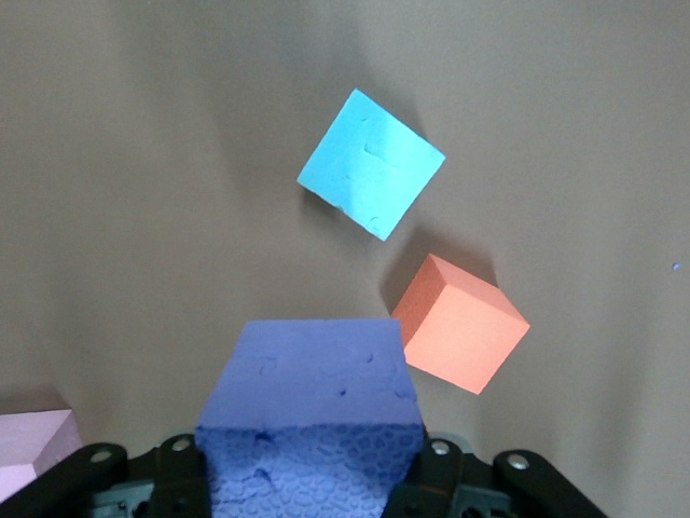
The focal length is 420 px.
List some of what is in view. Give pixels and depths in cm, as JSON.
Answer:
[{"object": "purple block", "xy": [311, 414], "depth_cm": 11.4}]

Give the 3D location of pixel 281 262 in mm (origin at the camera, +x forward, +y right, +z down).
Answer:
(311, -49, -1)

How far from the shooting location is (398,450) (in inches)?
4.39

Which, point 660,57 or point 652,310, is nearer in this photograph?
point 660,57

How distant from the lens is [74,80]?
0.888 ft

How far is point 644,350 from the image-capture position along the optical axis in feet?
1.083

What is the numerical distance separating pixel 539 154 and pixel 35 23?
33.5 cm

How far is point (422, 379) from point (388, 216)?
0.165m

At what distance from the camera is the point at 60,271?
316 mm

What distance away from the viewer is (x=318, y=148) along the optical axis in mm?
226

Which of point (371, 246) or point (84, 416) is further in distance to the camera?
point (84, 416)

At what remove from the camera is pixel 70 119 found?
27.9 cm

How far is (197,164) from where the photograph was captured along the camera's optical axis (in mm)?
288

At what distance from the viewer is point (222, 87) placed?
27.1 centimetres

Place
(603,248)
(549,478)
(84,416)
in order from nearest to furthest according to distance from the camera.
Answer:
(549,478), (603,248), (84,416)

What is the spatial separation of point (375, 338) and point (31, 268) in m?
0.299

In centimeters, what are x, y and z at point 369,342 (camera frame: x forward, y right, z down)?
(15.2, 0.8, 2.9)

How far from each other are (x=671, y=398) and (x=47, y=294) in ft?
1.676
